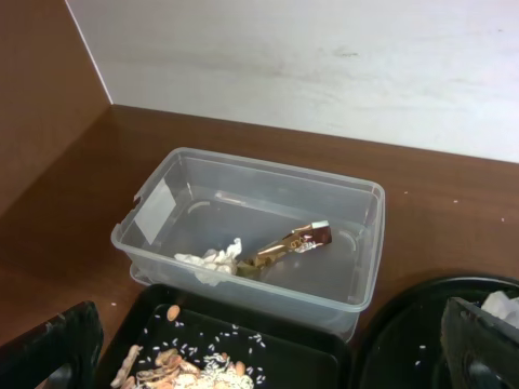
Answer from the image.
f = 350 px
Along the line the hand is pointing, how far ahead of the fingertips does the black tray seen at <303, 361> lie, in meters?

0.216 m

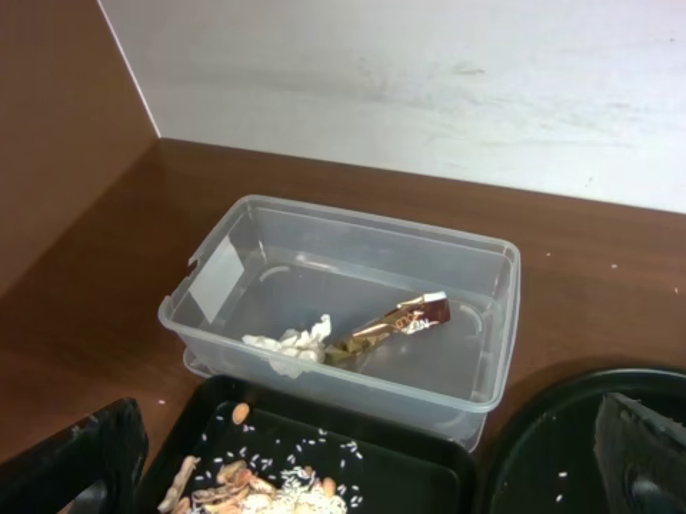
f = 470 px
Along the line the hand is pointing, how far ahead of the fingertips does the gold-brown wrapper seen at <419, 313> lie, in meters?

0.352 m

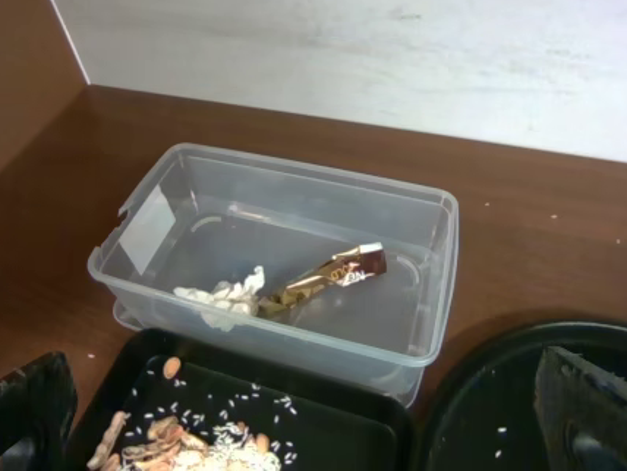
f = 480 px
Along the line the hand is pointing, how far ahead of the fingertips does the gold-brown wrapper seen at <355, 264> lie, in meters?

0.352 m

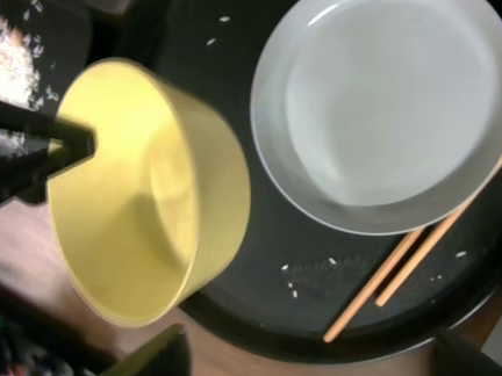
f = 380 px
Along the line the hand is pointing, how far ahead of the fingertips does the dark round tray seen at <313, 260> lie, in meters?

0.198 m

